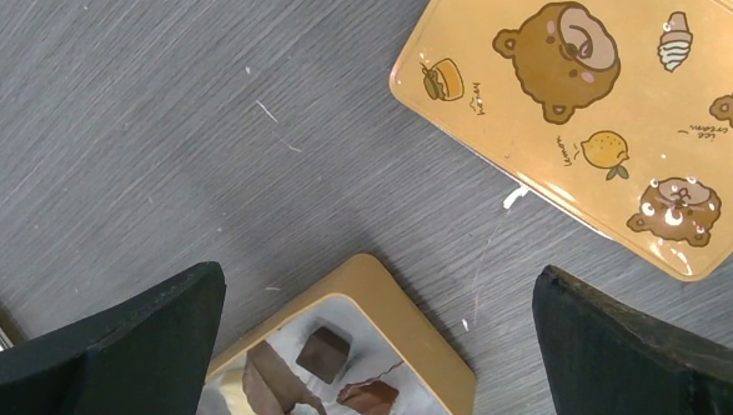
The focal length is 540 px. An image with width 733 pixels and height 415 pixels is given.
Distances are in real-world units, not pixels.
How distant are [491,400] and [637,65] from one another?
0.212m

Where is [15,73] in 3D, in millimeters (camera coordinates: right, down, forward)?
(-225, -86, 352)

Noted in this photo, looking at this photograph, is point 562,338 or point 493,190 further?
point 493,190

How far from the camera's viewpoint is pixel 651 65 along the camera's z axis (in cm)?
24.0

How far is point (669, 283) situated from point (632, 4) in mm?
145

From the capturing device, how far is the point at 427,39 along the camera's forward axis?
0.862 feet

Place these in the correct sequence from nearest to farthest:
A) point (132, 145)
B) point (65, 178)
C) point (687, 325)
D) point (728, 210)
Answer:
point (728, 210) < point (687, 325) < point (132, 145) < point (65, 178)

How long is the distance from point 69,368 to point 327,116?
236 mm

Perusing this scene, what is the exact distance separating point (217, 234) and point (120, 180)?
0.074 metres

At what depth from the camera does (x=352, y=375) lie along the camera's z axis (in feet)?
1.073

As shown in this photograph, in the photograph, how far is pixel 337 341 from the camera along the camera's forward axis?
33.1 cm

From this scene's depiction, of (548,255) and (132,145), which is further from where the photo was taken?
(132,145)

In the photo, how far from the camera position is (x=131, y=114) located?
0.338 meters

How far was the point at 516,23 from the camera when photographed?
9.86 inches

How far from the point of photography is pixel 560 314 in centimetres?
12.5

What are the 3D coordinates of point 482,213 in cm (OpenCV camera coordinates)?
(6.4, 0.3, 29.7)

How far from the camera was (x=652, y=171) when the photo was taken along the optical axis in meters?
0.254

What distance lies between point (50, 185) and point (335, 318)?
21.9cm

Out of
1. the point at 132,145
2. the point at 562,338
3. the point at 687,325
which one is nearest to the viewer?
the point at 562,338

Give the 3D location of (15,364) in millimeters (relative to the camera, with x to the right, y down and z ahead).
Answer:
(-52, 23, 81)

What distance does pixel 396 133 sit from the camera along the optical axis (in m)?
0.296

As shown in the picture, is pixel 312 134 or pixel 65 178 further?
pixel 65 178

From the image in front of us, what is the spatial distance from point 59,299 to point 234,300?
5.81 inches
